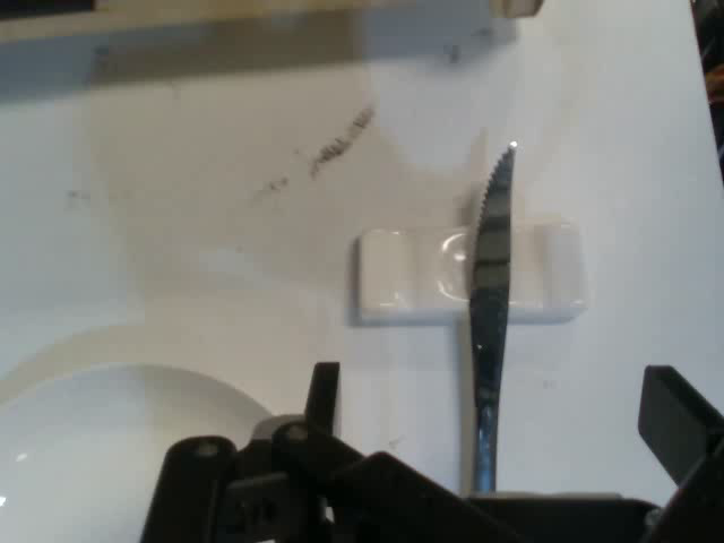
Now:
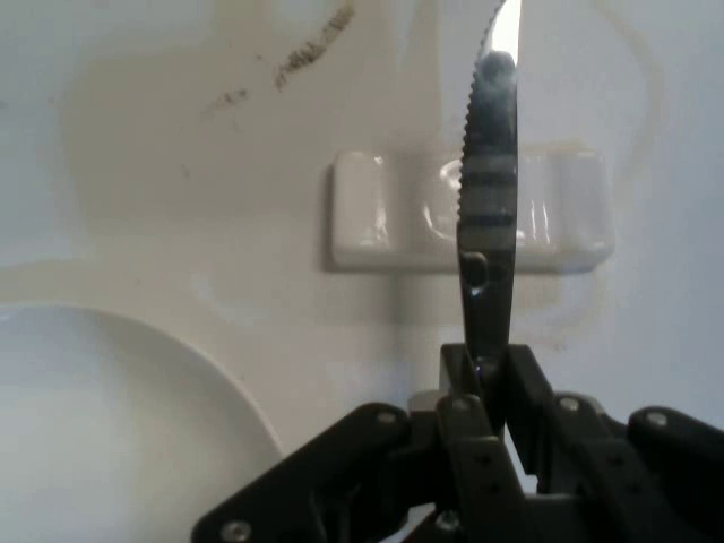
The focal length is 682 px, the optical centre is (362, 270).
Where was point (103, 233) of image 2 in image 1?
[173, 297]
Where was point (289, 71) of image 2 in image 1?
[321, 163]
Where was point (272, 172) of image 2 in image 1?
[308, 245]
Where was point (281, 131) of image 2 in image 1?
[315, 211]
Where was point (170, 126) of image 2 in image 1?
[225, 209]
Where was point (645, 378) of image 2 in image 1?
[617, 411]
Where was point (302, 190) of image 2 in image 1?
[333, 259]
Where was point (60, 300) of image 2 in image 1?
[140, 352]
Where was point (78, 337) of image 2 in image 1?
[158, 383]
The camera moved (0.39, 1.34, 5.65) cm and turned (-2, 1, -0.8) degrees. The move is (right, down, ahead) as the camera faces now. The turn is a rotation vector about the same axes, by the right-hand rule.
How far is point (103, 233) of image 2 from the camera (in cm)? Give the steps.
In image 1: (173, 297)
Lens distortion: small
Corrected for the turn = (173, 297) rotated by (2, -1, 0.8) degrees = (160, 271)
Parallax in x = 160 − 103 = 57 px
Pixels from centre = 160 − 362 = -202 px
Depth = (focal length × move right − pixels from centre × move ahead) / parallax = (682 × 0.39 − (-202) × 5.65) / 57 = (265.98 − (-1141.3)) / 57 = 1407.28 / 57 = 24.7 cm
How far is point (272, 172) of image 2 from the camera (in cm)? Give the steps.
In image 1: (308, 245)
Lens distortion: small
Corrected for the turn = (308, 245) rotated by (2, -1, 0.8) degrees = (296, 220)
Parallax in y = 220 − 172 = 48 px
Pixels from centre = 220 − 270 = -50 px
Depth = (focal length × move down − pixels from centre × move ahead) / parallax = (682 × 1.34 − (-50) × 5.65) / 48 = (913.88 − (-282.5)) / 48 = 1196.38 / 48 = 24.9 cm
